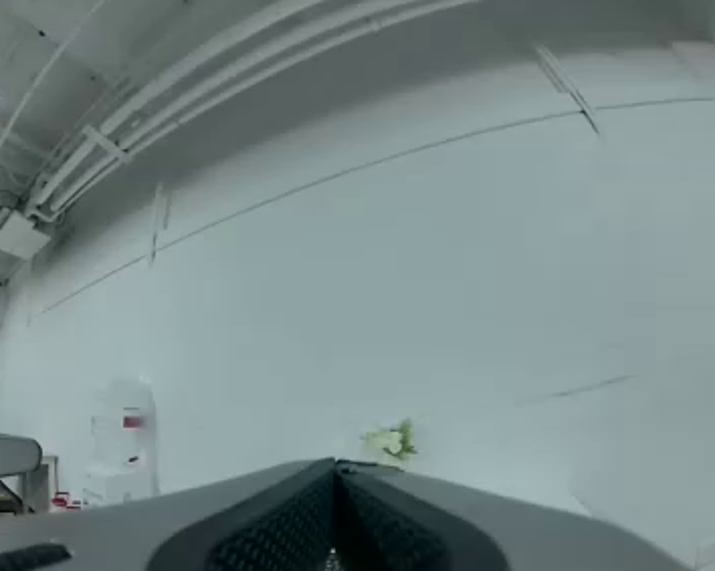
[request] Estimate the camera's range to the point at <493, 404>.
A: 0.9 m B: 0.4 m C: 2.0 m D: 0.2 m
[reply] A
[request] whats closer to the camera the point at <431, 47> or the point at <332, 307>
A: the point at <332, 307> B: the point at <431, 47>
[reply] A
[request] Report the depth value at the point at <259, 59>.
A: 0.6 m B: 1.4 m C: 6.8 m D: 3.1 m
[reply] B
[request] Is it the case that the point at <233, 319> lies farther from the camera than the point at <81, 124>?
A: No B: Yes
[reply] A
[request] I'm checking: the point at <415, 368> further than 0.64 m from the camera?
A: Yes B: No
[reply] A
